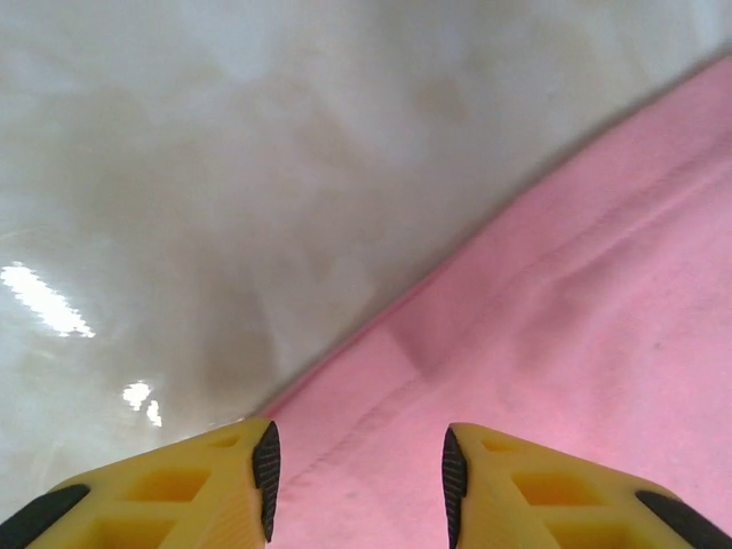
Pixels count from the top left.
estimated depth of the hem at (520,243) ... 0.11 m
the hem at (520,243) horizontal side vs hand ... right
